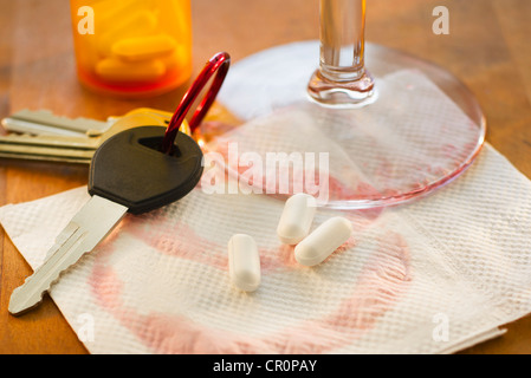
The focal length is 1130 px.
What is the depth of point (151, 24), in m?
0.316
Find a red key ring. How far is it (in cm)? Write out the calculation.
Pixel: (193, 95)
Edge pixels: (162, 151), (227, 53)
Apparent size = sqrt((227 - 162)^2 + (151 - 53)^2) = 118 px
True size: about 3.0 cm
Distance from the camera = focal length * true size / apparent size = 1130 * 3.0 / 118 = 28.7 cm
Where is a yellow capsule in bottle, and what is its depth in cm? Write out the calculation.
Pixel: (130, 70)
Edge pixels: (96, 70), (164, 71)
Apparent size = sqrt((164 - 96)^2 + (71 - 70)^2) = 68 px
True size: about 1.9 cm
Distance from the camera = focal length * true size / apparent size = 1130 * 1.9 / 68 = 31.6 cm
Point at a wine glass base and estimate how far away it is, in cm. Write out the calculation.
Pixel: (379, 129)
Edge pixels: (227, 77), (478, 152)
Apparent size = sqrt((478 - 227)^2 + (152 - 77)^2) = 262 px
True size: about 7.0 cm
Distance from the camera = focal length * true size / apparent size = 1130 * 7.0 / 262 = 30.2 cm
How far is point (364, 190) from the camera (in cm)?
28.7
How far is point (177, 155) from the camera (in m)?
0.287
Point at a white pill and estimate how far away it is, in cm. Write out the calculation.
Pixel: (323, 241)
Edge pixels: (297, 260), (349, 222)
Apparent size = sqrt((349 - 297)^2 + (260 - 222)^2) = 64 px
True size: about 1.5 cm
Distance from the camera = focal length * true size / apparent size = 1130 * 1.5 / 64 = 26.5 cm
